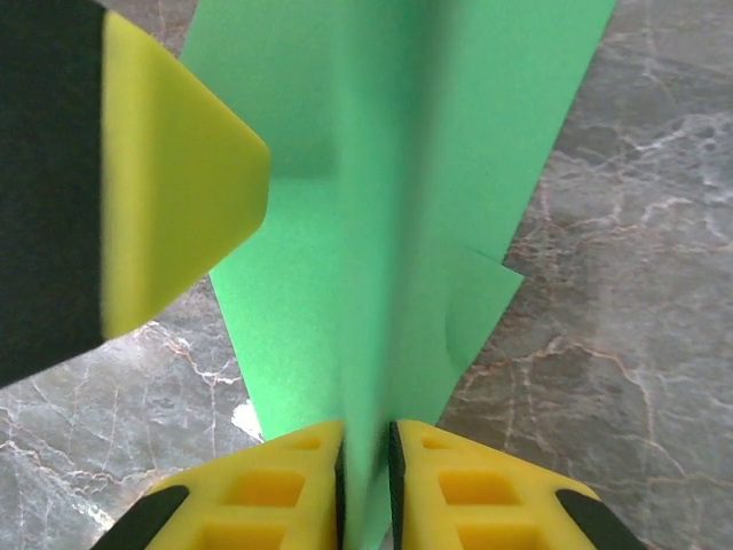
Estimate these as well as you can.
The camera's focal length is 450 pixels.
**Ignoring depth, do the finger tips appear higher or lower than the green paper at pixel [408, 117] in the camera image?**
lower

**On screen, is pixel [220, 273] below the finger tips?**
no

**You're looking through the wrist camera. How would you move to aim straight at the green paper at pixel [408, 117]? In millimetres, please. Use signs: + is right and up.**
8, 60

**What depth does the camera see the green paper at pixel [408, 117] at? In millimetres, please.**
97

